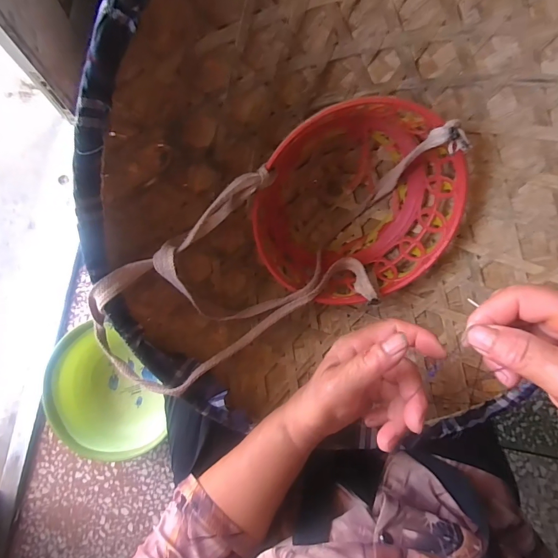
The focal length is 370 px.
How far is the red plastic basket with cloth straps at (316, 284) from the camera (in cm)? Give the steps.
Edges: (93, 332), (469, 148)
Actual size: about 37.2 cm
Size in the image = sqrt((469 - 93)^2 + (332 - 148)^2) = 419 px
Distance from the camera = focal length * actual size / size in the image = 370 * 37.2 / 419 = 32.8 cm
